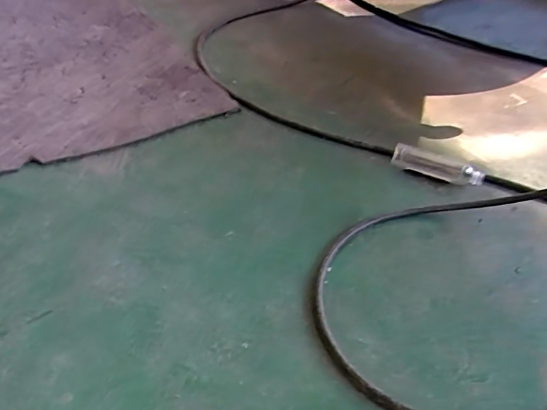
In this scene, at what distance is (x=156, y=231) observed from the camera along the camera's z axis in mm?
899

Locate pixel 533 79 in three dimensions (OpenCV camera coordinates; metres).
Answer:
(0.775, -0.374, 1.351)

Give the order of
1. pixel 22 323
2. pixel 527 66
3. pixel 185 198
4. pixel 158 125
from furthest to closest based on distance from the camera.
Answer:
pixel 527 66 → pixel 158 125 → pixel 185 198 → pixel 22 323

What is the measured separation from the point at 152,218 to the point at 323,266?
360 millimetres

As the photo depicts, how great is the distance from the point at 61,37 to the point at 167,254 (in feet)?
2.993

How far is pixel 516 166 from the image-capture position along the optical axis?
1.055 metres

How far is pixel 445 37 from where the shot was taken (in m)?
1.443

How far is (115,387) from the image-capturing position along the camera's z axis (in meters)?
0.680

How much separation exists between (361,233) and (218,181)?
33.9 centimetres

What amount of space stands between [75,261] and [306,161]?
540 millimetres

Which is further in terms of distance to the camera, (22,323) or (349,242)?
(349,242)

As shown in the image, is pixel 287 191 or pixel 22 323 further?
pixel 287 191

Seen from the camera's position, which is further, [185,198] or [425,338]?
[185,198]

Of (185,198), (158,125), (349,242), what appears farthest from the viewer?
(158,125)

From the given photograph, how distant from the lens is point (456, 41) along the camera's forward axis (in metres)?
1.403

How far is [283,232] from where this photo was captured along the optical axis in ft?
2.988

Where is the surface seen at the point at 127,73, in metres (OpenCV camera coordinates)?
(-0.423, -0.379, 1.313)

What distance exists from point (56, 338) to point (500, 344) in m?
0.718

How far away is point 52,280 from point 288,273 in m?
0.416

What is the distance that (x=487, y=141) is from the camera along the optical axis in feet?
3.715

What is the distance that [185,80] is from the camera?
1.274 meters

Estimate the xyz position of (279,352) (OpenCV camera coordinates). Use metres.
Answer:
(0.009, 0.236, 0.726)

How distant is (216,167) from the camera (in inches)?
41.53
